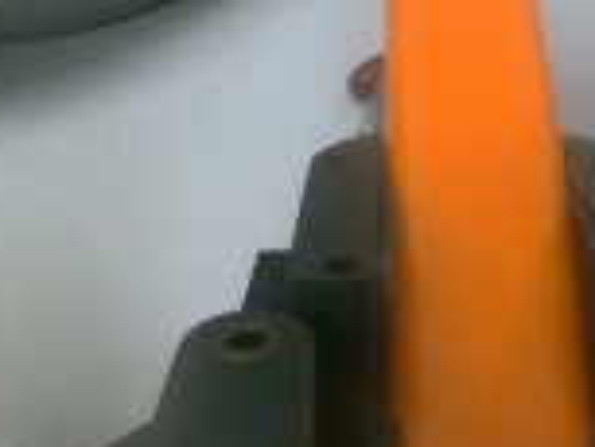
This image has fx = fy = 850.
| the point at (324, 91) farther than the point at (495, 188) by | 12.6 centimeters. |
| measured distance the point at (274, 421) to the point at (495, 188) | 3.9 centimeters. |
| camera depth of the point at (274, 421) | 6.2 centimeters. |
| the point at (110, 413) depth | 17.9 centimeters. |
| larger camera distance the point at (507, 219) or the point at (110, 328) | The point at (110, 328). |
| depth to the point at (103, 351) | 18.9 centimeters. |
